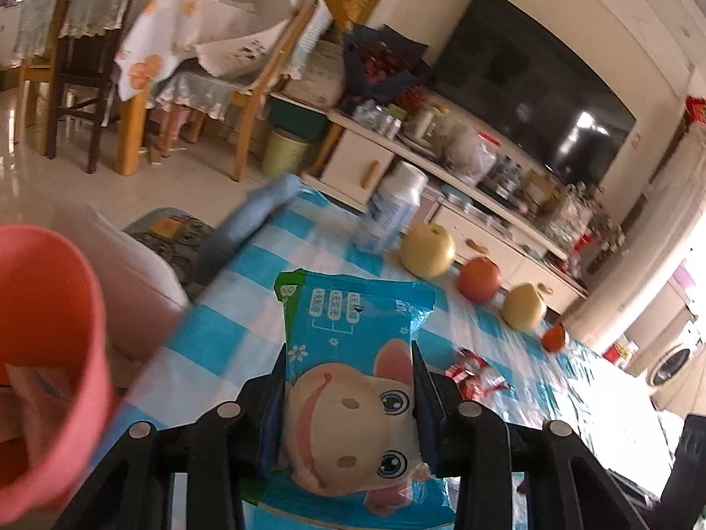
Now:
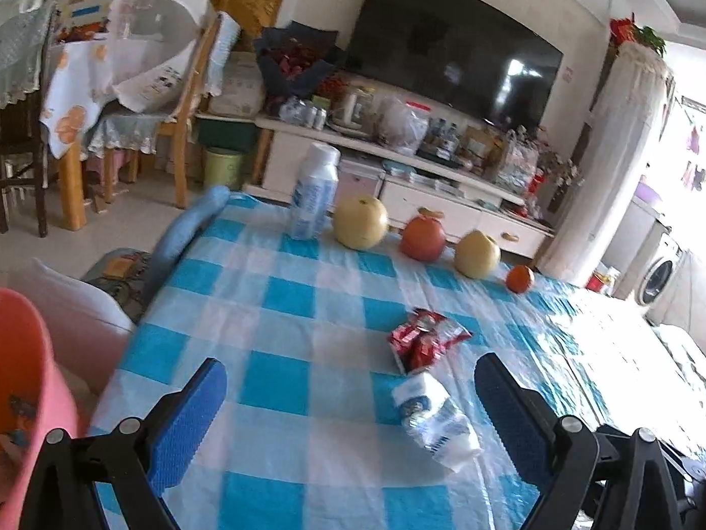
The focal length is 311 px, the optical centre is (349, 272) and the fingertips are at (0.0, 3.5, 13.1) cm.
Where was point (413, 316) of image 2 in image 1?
[460, 356]
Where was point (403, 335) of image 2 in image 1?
[454, 375]
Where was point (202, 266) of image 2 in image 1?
[268, 256]
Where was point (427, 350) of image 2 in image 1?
[469, 393]
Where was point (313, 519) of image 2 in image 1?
out of view
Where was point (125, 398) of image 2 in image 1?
[172, 381]
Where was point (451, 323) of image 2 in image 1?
[493, 372]
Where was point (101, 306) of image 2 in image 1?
[154, 272]
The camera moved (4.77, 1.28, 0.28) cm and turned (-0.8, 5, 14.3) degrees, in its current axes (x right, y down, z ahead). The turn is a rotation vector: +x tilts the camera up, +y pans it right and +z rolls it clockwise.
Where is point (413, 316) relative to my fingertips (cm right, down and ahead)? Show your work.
In image 1: (460, 356)
Lens distortion: too large to triangulate
Depth by eye: about 35.1 cm
Right of the camera: about 7.4 cm
Down from the camera: about 5.1 cm
From the fingertips = (right, down, depth) - fingertips = (7.4, 5.1, 35.1) - (0.0, 3.5, 13.1) = (7.4, 1.6, 22.0) cm
Would the fingertips close on that exact spot? no
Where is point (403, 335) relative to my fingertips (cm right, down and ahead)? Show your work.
In image 1: (454, 375)
Lens distortion: too large to triangulate
Depth by eye: about 29.3 cm
Right of the camera = (x - centre x) * depth / focal length = (403 - 349) * 29.3 / 311 = 5.1 cm
Down from the camera = (y - centre y) * depth / focal length = (335 - 272) * 29.3 / 311 = 5.9 cm
From the fingertips = (right, down, depth) - fingertips = (5.1, 5.9, 29.3) - (0.0, 3.5, 13.1) = (5.1, 2.4, 16.2) cm
Would the fingertips close on that exact spot? no
